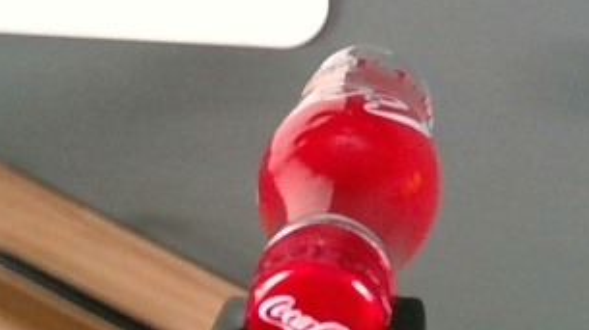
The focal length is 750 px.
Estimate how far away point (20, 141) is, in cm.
59.0
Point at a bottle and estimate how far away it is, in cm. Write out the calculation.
Pixel: (348, 182)
Opposite edges: (259, 208), (430, 224)
Apparent span = sqrt((430 - 259)^2 + (224 - 208)^2) = 172 px
Actual span ≈ 4.7 cm
Distance from the camera = focal length * actual span / apparent span = 750 * 4.7 / 172 = 20.5 cm
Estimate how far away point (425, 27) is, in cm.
52.7
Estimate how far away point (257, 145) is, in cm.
57.1
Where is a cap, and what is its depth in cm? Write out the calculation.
Pixel: (323, 282)
Opposite edges: (253, 279), (390, 321)
Apparent span = sqrt((390 - 253)^2 + (321 - 279)^2) = 143 px
Actual span ≈ 2.7 cm
Distance from the camera = focal length * actual span / apparent span = 750 * 2.7 / 143 = 14.2 cm
